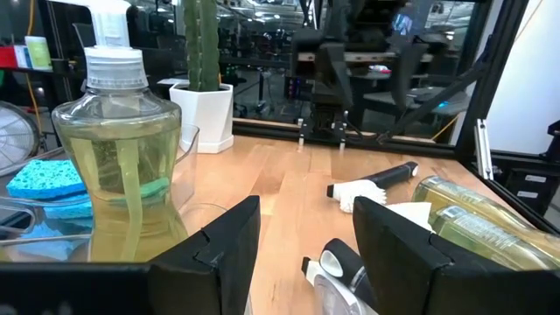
If you cut the photo in half but wanted to keep the sponge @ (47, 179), which half would you keep, right or left?
left
Suppose you list the objects from nearest to farthest relative to the camera. Is the sponge listed earlier than the bottle @ (117, 126)?
no
